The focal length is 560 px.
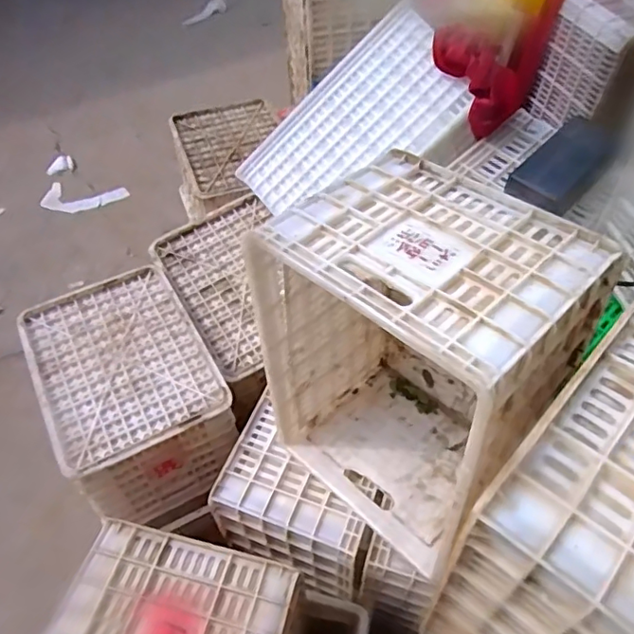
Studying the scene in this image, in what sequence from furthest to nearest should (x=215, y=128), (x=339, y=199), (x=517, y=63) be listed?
(x=215, y=128) > (x=517, y=63) > (x=339, y=199)

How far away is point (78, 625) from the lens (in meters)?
0.851

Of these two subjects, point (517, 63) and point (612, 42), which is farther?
point (517, 63)

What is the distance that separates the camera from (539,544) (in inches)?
17.70

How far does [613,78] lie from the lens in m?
1.305

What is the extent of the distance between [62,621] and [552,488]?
78.4 cm

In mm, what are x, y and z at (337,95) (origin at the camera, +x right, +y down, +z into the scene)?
(45, -476, 1206)

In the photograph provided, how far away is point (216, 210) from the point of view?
144.6cm

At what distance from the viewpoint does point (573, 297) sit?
599 mm

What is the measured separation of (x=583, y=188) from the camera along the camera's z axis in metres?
0.996

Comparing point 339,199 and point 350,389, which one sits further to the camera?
point 350,389

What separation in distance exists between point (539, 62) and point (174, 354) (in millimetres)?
1180

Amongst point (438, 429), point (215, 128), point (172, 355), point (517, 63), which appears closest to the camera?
point (438, 429)

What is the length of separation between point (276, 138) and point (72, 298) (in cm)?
58.3

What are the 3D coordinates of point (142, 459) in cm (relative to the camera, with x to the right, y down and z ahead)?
(-33.1, 27.0, 105.2)

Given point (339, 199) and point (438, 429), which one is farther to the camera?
point (438, 429)

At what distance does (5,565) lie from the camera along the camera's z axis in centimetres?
149.9

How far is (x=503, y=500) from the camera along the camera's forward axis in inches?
19.06

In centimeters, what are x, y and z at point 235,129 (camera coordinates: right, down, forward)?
(-24.9, -57.3, 171.2)

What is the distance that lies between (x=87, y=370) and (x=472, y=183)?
827mm

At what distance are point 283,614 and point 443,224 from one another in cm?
64.5

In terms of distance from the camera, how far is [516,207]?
2.349 ft

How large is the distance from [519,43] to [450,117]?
0.613 metres
